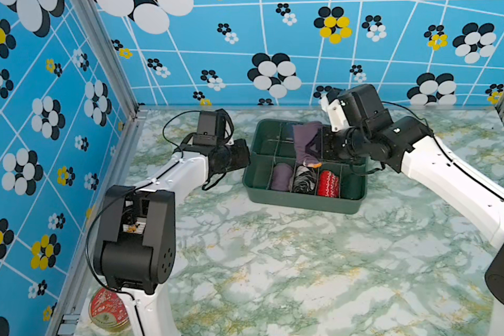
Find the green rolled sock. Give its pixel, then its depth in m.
(353, 185), 0.979 m
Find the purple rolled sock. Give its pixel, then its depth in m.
(282, 174), 0.996 m
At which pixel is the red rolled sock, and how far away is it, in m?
(328, 183), 0.981 m
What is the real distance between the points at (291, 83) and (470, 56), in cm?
52.5
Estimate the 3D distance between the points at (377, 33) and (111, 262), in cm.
86.6
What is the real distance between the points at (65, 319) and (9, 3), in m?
0.667
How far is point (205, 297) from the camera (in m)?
0.867
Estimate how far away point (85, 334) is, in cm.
81.4
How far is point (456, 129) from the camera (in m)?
1.166
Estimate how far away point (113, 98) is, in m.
1.166
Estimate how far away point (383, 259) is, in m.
0.916
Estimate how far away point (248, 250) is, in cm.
93.0
